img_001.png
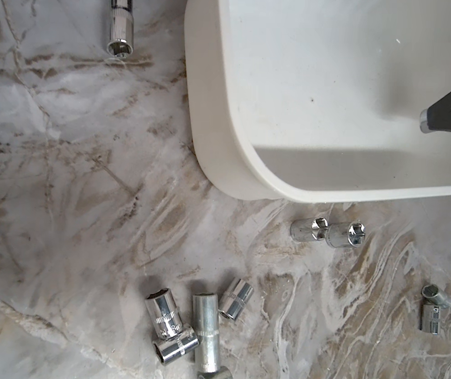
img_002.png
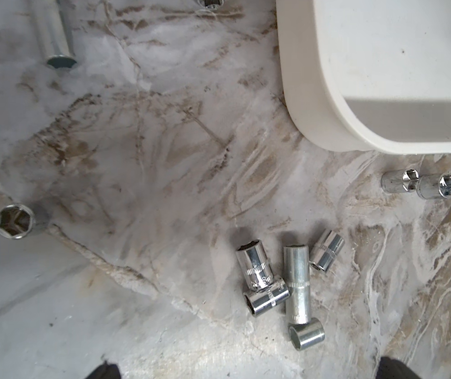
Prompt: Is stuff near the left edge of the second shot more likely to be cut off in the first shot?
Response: yes

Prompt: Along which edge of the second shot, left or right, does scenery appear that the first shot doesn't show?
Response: left

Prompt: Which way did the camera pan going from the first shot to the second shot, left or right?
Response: left

